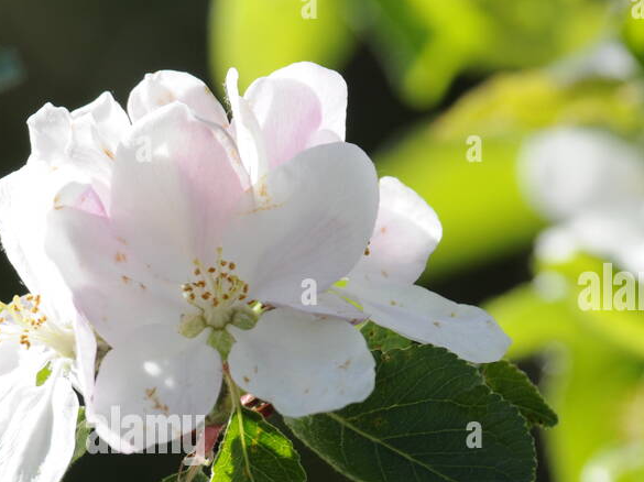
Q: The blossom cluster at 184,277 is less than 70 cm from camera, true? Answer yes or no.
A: Yes.
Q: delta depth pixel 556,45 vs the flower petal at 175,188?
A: 19.6 cm.
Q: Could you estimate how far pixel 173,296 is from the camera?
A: 31.4 cm.
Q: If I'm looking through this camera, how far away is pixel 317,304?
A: 31.0 cm.
